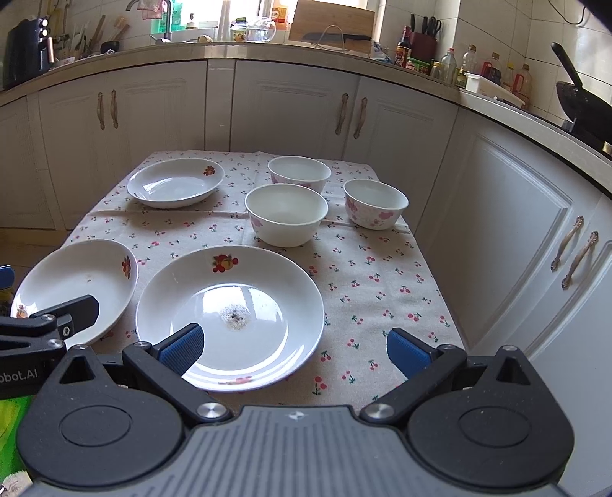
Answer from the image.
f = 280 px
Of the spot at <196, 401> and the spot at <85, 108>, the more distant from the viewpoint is the spot at <85, 108>.
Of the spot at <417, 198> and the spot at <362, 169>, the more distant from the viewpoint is the spot at <417, 198>.
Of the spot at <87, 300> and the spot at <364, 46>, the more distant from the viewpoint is the spot at <364, 46>.
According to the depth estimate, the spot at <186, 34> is 0.940 m from the camera.
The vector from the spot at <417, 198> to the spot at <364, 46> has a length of 0.716 m.
